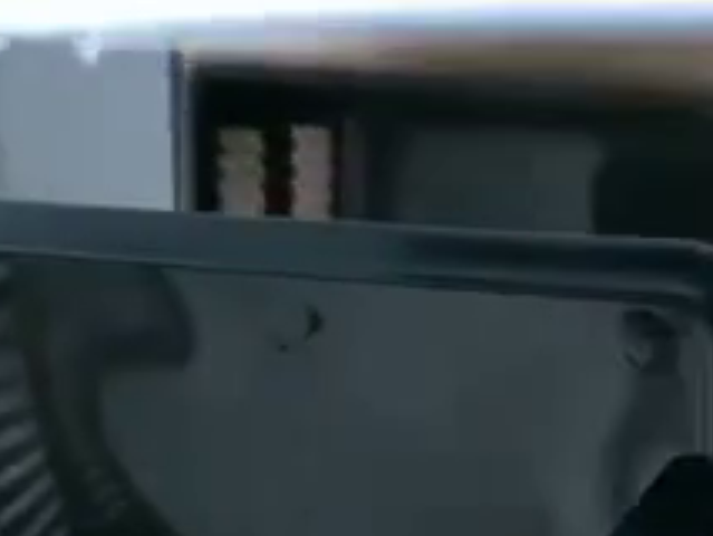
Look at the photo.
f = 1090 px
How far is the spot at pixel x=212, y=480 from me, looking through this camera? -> 19.7 centimetres.
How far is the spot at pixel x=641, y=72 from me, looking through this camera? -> 28.3 centimetres.
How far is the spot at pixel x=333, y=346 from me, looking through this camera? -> 17.8 centimetres.
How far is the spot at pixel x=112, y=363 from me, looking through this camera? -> 20.3 centimetres.
